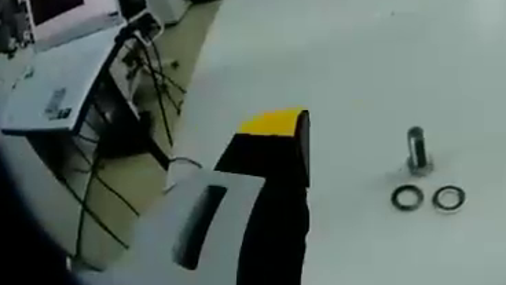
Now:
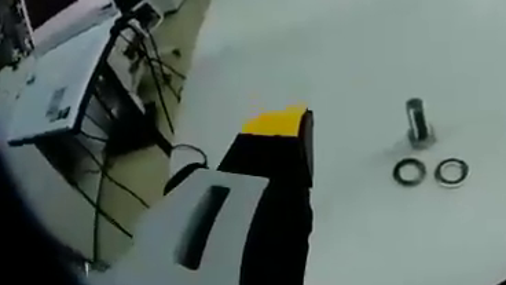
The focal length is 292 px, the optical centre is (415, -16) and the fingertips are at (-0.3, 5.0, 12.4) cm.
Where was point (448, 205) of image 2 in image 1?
[445, 231]
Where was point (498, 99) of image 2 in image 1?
[497, 126]
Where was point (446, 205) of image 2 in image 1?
[443, 231]
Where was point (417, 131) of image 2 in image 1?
[416, 159]
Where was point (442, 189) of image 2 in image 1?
[439, 214]
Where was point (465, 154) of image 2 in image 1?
[462, 182]
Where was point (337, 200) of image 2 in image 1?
[335, 221]
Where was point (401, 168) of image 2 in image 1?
[400, 193]
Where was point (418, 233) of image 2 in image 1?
[414, 256]
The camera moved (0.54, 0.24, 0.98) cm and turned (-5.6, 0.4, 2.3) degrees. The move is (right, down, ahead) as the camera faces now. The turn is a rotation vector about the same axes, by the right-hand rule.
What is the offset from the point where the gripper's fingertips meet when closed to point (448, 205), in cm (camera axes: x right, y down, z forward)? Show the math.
Match in image 1: (445, 231)
Lens distortion: too large to triangulate
Estimated depth ≈ 22.1 cm
Right of the camera ≈ 3.3 cm
Down from the camera ≈ 21.4 cm
Offset = (right, down, depth) - fingertips = (3.3, 21.4, 22.1) - (-0.3, 5.0, 12.4) = (3.6, 16.4, 9.7) cm
Is that point where the fingertips would close? no
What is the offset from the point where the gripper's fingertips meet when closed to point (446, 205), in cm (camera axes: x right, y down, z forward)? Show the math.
Match in image 1: (443, 231)
Lens distortion: too large to triangulate
Estimated depth ≈ 22.2 cm
Right of the camera ≈ 3.0 cm
Down from the camera ≈ 21.5 cm
Offset = (right, down, depth) - fingertips = (3.0, 21.5, 22.2) - (-0.3, 5.0, 12.4) = (3.3, 16.5, 9.8) cm
Is that point where the fingertips would close? no
